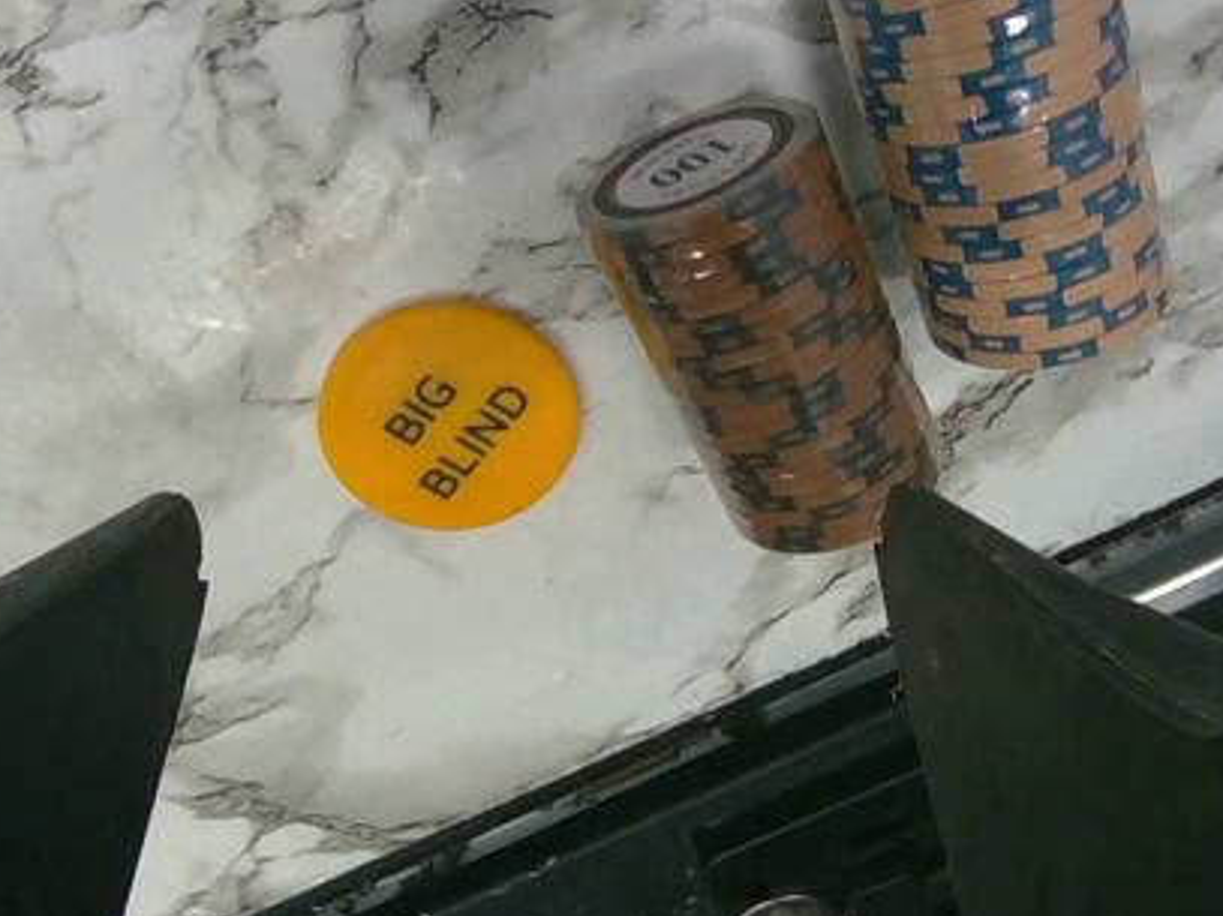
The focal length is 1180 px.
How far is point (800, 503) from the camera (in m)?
0.193
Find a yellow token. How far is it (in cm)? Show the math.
Position in the image: (449, 415)
Edge pixels: (317, 414), (581, 414)
Size in pixels = 581 - 317 = 264 px
True size ≈ 4.9 cm
Depth = focal length · true size / size in pixels = 1180 · 4.9 / 264 = 21.9 cm
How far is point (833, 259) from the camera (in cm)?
17.6
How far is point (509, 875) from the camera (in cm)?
29.4
